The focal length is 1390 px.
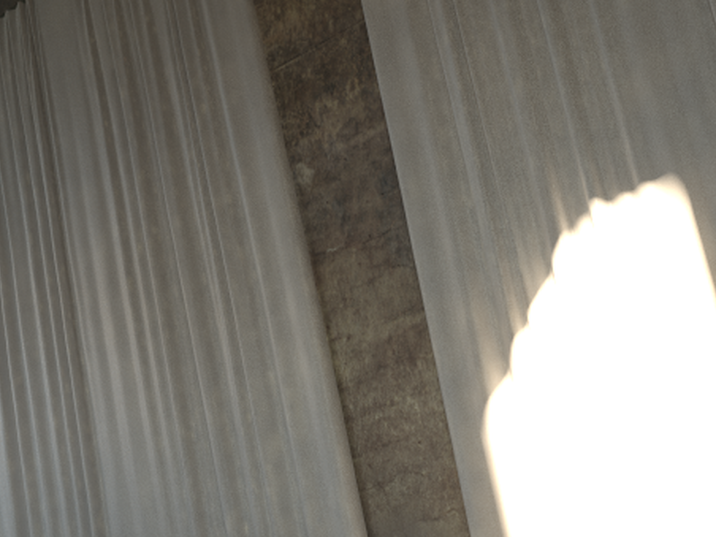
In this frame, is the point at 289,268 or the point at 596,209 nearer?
the point at 596,209

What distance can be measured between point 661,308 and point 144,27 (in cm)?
560

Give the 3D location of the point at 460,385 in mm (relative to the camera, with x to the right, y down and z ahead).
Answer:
(722, 835, 9900)

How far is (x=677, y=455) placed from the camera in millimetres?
8915

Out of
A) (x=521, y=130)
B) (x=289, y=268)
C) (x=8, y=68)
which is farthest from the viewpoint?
(x=8, y=68)

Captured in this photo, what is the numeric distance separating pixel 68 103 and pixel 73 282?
172cm

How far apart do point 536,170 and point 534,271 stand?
2.32ft

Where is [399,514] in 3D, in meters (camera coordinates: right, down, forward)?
(0.31, 1.81, 10.21)

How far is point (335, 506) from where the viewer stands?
407 inches

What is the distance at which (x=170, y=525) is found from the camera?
11304mm

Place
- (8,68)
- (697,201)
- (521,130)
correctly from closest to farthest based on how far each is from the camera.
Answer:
(697,201), (521,130), (8,68)

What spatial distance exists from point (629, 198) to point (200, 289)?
384 centimetres

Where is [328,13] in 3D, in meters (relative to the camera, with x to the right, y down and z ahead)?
(-0.24, -2.07, 11.41)

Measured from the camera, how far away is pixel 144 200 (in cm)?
1202

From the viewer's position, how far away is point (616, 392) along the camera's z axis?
364 inches

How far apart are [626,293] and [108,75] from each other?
5588 mm

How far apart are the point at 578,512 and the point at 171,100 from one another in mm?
5255

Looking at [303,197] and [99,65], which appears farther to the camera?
[99,65]

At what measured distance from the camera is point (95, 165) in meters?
12.5

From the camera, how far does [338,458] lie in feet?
34.2

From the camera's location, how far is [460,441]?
9.80 m

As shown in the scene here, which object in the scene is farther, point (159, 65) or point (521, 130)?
point (159, 65)

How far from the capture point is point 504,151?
32.9 feet
